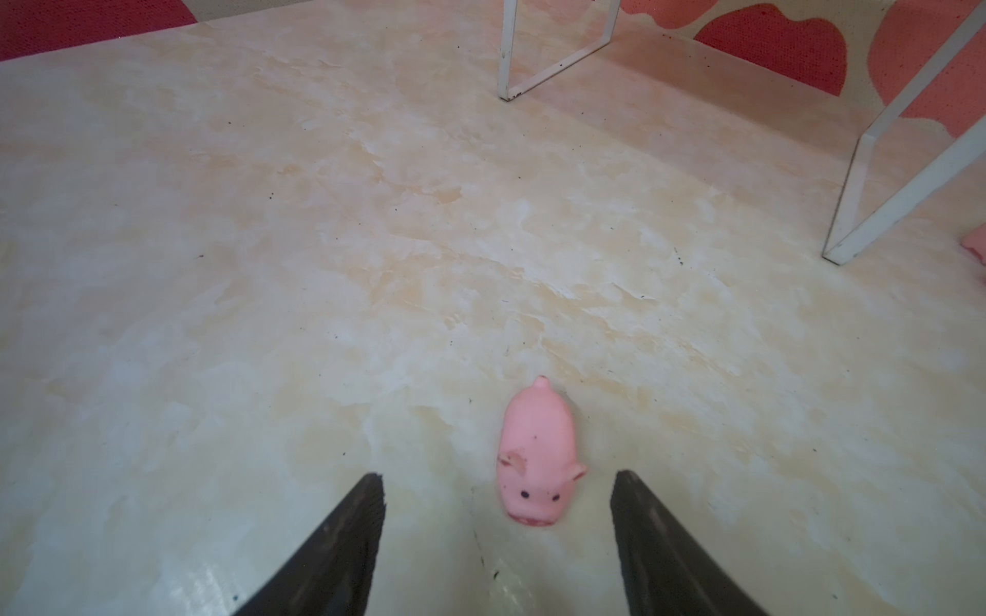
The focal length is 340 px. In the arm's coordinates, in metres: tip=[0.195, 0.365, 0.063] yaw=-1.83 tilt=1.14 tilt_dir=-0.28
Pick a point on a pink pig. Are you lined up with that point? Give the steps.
Pink pig: at (539, 469)
Going straight down, the gripper lands at: (487, 519)
Error right in the picture ≈ 0.019 m
Error up in the picture ≈ 0.012 m
Picture right, in the arm's axes = (cos(yaw), sin(yaw)) = (cos(-1.83), sin(-1.83)) = (-0.256, -0.967)
Picture up, in the arm's axes = (-sin(yaw), cos(yaw)) = (0.967, -0.256)
Move = error right * picture right + error up * picture up = 0.019 * (-0.256, -0.967) + 0.012 * (0.967, -0.256) = (0.007, -0.021) m
New position = tip + move = (0.195, 0.365) + (0.007, -0.021) = (0.202, 0.344) m
Length of the move = sqrt(0.007^2 + (-0.021)^2) = 0.022 m
Lined up (within 0.02 m)? 0.022 >= 0.02, so no
